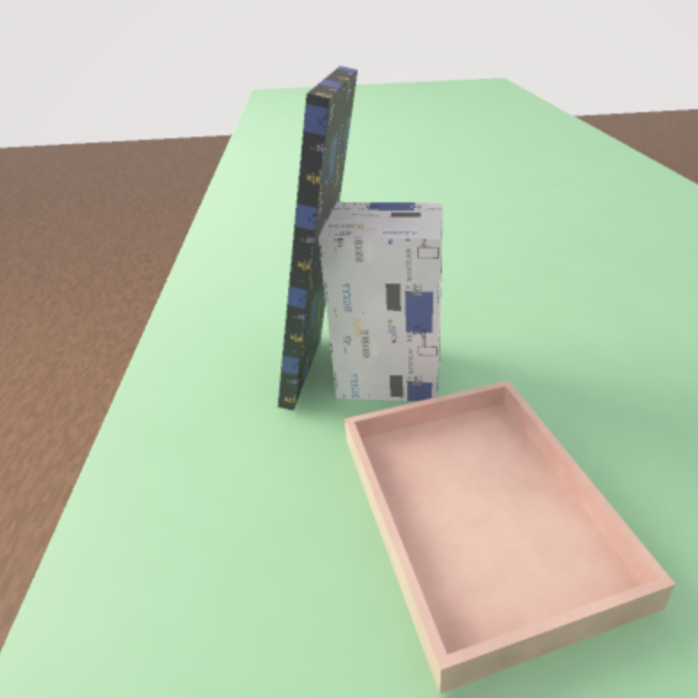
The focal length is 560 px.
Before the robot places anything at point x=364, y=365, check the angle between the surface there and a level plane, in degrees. 90
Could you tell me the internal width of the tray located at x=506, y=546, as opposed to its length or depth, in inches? 5
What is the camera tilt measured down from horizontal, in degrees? 34
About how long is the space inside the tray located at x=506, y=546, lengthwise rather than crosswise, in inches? 8
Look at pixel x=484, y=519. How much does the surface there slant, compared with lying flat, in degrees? 0
